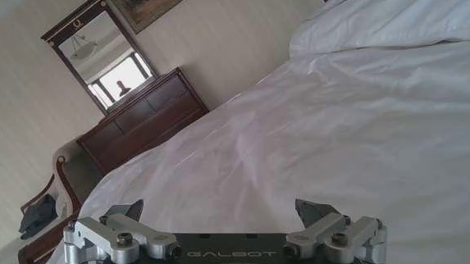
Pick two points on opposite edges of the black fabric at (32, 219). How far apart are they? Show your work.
True span ≈ 42.6 cm
Opposite edges: (19, 230), (55, 202)
Apparent span = √((55 − 19)² + (230 − 202)²) = 46 px
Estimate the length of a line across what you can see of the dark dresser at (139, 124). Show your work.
True span ≈ 112.1 cm
Opposite edges: (92, 157), (192, 88)
Apparent span = √((192 − 92)² + (157 − 88)²) = 121 px
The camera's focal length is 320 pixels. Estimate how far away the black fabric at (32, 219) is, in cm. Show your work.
Depth = focal length × true span ÷ apparent span = 320 × 42.6 ÷ 46 = 296.3 cm
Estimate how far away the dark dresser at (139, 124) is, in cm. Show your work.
Depth = focal length × true span ÷ apparent span = 320 × 112.1 ÷ 121 = 296.5 cm
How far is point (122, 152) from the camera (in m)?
2.971
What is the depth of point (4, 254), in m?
3.111
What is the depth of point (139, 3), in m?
3.152
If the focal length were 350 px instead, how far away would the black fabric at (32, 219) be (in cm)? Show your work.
Depth = focal length × true span ÷ apparent span = 350 × 42.6 ÷ 46 = 324.1 cm
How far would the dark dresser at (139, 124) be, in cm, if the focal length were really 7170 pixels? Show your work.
Depth = focal length × true span ÷ apparent span = 7170 × 112.1 ÷ 121 = 6642.6 cm
